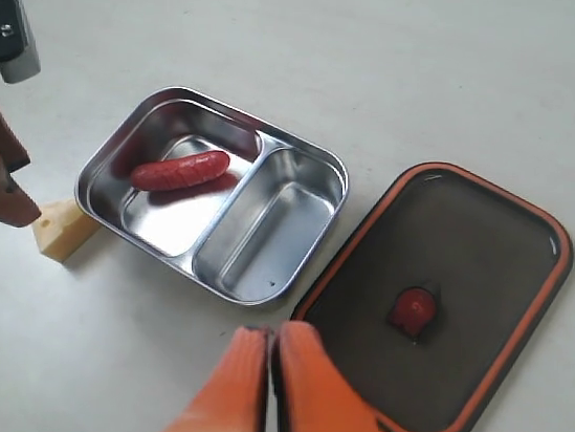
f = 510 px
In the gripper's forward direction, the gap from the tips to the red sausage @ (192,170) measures 37 centimetres.
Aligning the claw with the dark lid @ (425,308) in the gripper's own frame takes 12 centimetres right and 13 centimetres down.
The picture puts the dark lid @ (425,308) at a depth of 40 centimetres.
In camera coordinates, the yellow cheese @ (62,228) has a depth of 47 centimetres.
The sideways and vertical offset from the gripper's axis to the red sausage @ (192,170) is 7 centimetres left and 5 centimetres down.
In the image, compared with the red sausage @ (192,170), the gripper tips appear lower.
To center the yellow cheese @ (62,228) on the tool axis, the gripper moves 19 centimetres left and 10 centimetres down.
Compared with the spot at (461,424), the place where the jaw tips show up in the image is higher.
